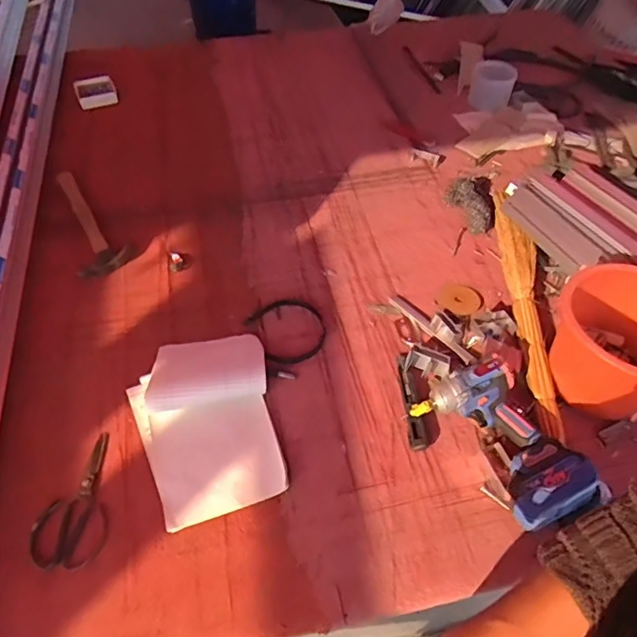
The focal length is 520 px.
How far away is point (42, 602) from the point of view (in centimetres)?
67.4

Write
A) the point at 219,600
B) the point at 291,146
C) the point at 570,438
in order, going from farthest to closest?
the point at 291,146
the point at 570,438
the point at 219,600

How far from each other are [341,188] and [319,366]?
49.6cm

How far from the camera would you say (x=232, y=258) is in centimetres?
107.0

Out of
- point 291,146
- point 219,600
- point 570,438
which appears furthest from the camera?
point 291,146

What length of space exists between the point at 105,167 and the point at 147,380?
0.672 m

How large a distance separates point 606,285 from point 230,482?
686 mm

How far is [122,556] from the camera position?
2.346 ft

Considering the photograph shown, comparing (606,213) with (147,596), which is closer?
(147,596)

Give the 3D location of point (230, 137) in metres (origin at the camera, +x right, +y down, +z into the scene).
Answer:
(-0.234, -0.479, 1.366)

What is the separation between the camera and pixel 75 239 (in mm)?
1094

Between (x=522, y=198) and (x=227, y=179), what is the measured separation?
0.690 m

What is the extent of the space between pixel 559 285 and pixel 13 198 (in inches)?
45.27

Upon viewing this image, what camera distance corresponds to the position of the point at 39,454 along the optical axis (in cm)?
80.2

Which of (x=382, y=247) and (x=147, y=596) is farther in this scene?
(x=382, y=247)

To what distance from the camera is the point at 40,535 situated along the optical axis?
0.727m

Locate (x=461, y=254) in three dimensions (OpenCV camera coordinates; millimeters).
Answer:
(304, -135, 1095)

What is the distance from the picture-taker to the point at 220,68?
1.526 m

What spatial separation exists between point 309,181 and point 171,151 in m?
0.385

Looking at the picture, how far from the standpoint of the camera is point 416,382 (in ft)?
2.882

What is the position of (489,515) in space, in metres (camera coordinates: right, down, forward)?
(0.254, 0.293, 0.766)

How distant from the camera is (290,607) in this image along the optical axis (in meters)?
0.681
